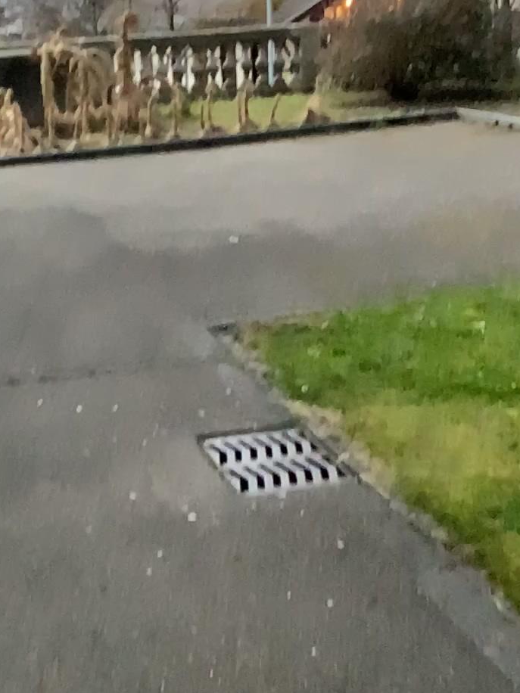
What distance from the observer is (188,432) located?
4.33 m

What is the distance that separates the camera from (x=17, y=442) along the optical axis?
167 inches

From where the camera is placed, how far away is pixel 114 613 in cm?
307

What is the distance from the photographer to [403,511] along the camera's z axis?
11.9 ft

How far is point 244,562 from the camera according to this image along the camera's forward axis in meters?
3.33

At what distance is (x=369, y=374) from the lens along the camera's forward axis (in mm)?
4820

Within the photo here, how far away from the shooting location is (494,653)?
112 inches

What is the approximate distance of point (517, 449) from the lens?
13.1ft
